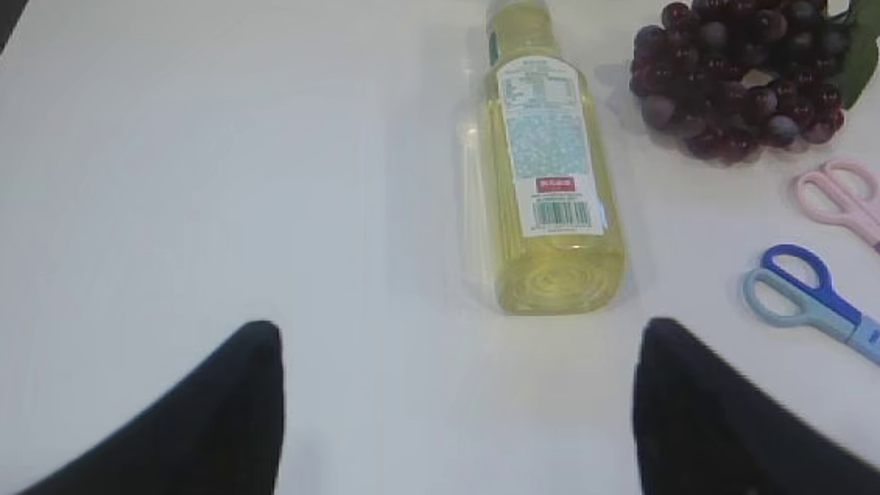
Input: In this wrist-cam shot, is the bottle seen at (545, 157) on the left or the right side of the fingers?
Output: Right
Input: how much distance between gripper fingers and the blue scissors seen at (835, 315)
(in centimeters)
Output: 32.6 cm
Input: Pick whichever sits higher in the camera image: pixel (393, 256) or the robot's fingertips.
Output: Pixel (393, 256)
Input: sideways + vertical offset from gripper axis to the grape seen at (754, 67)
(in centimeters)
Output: Right by 18.3 cm, down by 3.6 cm
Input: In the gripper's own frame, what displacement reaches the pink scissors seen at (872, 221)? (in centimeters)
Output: Right by 23.0 cm, down by 10.5 cm, forward by 28.4 cm
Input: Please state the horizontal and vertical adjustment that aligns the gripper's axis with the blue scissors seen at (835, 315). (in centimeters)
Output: Right by 19.0 cm, down by 13.1 cm
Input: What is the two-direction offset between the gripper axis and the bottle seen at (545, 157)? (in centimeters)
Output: Right by 4.5 cm, down by 5.5 cm
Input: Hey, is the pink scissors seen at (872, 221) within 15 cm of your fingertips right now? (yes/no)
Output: No
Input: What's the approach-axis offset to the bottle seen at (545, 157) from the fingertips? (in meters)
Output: 0.248 m
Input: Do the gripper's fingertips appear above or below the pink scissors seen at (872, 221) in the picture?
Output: Below
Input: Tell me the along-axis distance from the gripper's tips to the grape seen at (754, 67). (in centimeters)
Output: 35.6 cm
